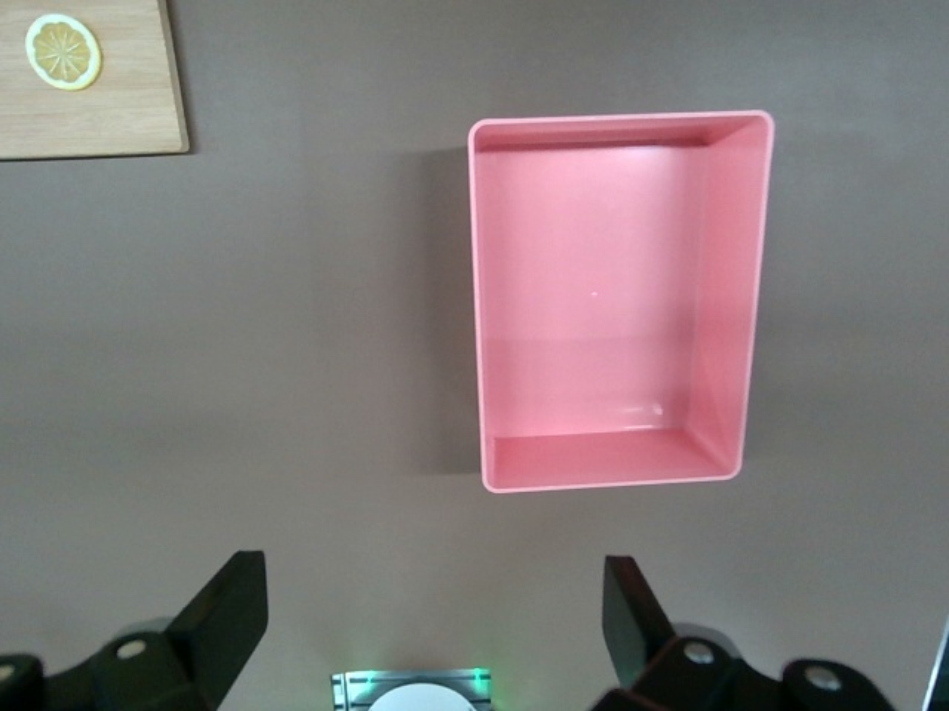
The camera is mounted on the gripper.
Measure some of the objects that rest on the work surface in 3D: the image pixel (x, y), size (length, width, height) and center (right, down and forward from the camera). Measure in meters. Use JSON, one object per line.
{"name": "pink plastic bin", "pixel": [617, 258], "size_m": [0.323, 0.241, 0.089], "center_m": [0.123, -0.048, 0.538]}

